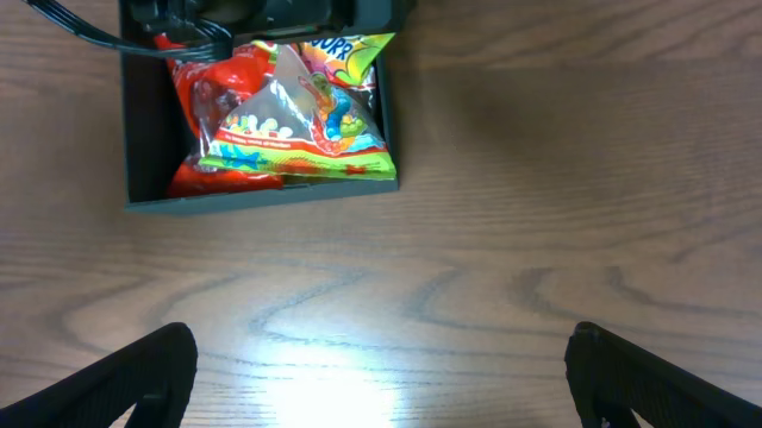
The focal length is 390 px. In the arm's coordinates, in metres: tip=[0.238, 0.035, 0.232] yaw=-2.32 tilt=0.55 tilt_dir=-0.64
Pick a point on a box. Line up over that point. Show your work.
Box: at (157, 134)
Spot straight below the gripper: (395, 285)
Error right in the picture ≈ -0.198 m
Error up in the picture ≈ 0.123 m
Picture right, in the arm's axes = (cos(yaw), sin(yaw)) = (cos(-2.32), sin(-2.32)) = (-0.681, -0.732)
Picture up, in the arm's axes = (-sin(yaw), cos(yaw)) = (0.732, -0.681)
Move = error right × picture right + error up × picture up = -0.198 × (-0.681, -0.732) + 0.123 × (0.732, -0.681) = (0.225, 0.061) m
New position = tip + move = (0.238, 0.035) + (0.225, 0.061) = (0.463, 0.096) m
Distance to move = √(0.225² + 0.061²) = 0.233 m
Lined up already (within 0.02 m)? 0.233 ≥ 0.02, so no
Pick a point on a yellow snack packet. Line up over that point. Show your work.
Yellow snack packet: at (339, 55)
Spot straight below the gripper: (395, 285)
Error right in the picture ≈ -0.040 m
Error up in the picture ≈ 0.169 m
Picture right, in the arm's axes = (cos(yaw), sin(yaw)) = (cos(-2.32), sin(-2.32)) = (-0.681, -0.732)
Picture up, in the arm's axes = (-sin(yaw), cos(yaw)) = (0.732, -0.681)
Move = error right × picture right + error up × picture up = -0.040 × (-0.681, -0.732) + 0.169 × (0.732, -0.681) = (0.151, -0.086) m
New position = tip + move = (0.238, 0.035) + (0.151, -0.086) = (0.389, -0.051) m
Distance to move = √(0.151² + (-0.086)²) = 0.174 m
Lined up already (within 0.02 m)? 0.174 ≥ 0.02, so no
